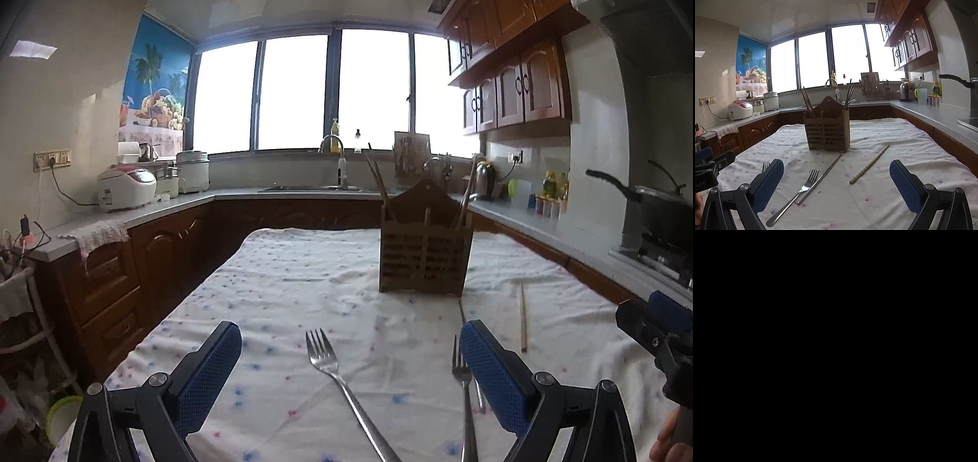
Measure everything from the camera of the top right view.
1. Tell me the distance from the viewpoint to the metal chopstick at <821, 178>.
10.7 inches
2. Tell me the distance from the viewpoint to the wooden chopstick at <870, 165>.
12.1 inches
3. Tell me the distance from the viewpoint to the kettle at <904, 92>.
53.5 inches
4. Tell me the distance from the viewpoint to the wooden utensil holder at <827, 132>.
16.4 inches
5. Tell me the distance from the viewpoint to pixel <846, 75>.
83.8 inches
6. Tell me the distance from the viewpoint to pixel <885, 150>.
15.0 inches
